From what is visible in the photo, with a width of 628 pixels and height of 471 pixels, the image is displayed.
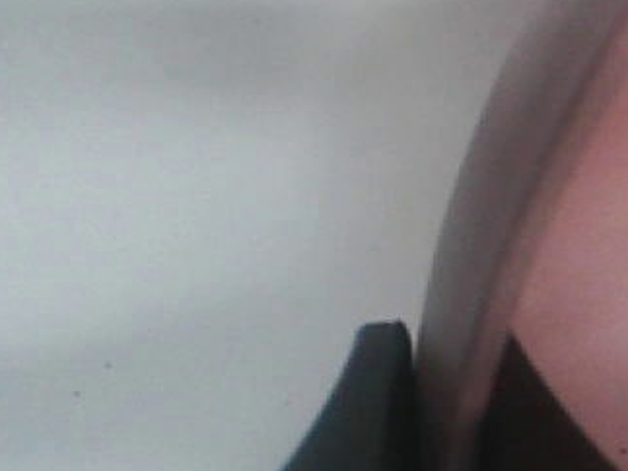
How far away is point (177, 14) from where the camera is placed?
17.4 cm

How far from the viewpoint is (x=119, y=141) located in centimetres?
18.2

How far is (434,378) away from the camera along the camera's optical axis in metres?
0.102

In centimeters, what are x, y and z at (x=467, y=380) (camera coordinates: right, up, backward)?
(1.5, -1.4, -9.8)

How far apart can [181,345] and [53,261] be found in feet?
0.101

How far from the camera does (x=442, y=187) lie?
0.646 ft

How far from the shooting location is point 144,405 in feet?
0.679

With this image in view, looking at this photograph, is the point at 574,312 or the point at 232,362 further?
the point at 232,362

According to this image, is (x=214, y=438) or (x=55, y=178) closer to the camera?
(x=55, y=178)

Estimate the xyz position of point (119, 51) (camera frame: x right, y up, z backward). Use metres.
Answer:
(-0.034, 0.033, -0.175)

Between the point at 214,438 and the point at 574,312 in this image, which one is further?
the point at 214,438

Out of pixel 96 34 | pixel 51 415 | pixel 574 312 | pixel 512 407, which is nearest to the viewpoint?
pixel 512 407

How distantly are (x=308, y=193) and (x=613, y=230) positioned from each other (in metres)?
0.080

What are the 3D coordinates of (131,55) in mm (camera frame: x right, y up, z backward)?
(-32, 32, -175)

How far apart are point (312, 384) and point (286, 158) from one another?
52 millimetres

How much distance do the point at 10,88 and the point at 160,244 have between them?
4.0 cm

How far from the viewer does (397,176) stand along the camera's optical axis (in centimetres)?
19.4

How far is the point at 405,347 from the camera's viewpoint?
0.110 meters

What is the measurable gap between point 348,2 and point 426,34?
0.054 feet

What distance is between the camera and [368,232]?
0.198 meters

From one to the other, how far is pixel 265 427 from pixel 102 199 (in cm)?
6.2

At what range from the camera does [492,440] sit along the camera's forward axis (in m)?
0.089

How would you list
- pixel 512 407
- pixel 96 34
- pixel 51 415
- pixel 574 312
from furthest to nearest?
pixel 51 415 → pixel 96 34 → pixel 574 312 → pixel 512 407
